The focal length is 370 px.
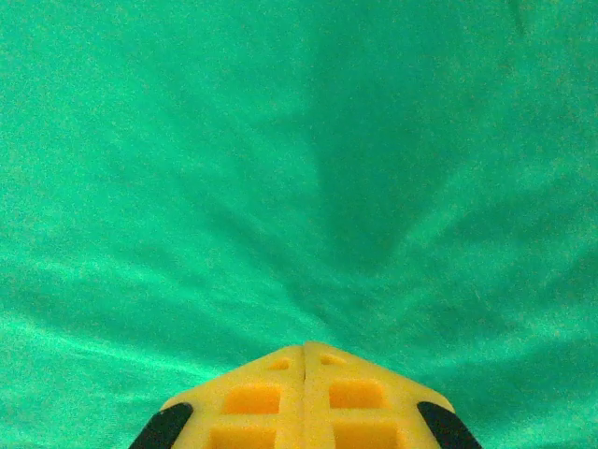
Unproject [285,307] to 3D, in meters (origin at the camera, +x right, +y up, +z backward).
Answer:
(-0.004, -0.024, -0.105)

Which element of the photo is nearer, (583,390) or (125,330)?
(583,390)

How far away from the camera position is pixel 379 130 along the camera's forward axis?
0.088 meters

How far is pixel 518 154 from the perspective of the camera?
0.260 feet

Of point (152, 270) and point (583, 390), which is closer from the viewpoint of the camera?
point (583, 390)

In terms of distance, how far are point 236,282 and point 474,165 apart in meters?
0.071

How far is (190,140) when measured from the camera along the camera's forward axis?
0.103 meters

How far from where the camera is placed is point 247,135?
0.098m

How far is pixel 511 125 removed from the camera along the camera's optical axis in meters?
0.079

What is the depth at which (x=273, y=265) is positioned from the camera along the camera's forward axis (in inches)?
4.07

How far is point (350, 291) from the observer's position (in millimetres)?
98

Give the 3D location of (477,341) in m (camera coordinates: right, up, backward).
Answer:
(0.045, -0.029, -0.091)

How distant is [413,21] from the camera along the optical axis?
8.0 cm

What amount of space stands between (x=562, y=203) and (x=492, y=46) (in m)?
0.037

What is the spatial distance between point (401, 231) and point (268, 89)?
4.9cm
